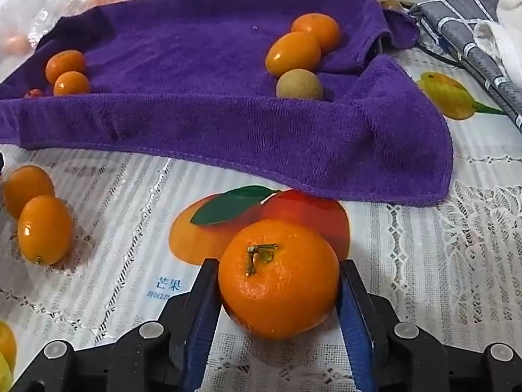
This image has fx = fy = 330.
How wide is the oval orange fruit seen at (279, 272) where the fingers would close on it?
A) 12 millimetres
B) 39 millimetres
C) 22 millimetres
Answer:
B
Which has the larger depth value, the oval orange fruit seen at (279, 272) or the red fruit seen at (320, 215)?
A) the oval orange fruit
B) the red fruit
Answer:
B
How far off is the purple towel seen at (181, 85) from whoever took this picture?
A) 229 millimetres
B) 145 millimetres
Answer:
A
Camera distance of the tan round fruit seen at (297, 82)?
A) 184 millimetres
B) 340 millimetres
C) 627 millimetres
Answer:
A
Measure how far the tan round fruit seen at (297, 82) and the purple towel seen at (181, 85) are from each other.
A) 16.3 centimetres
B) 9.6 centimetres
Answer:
B
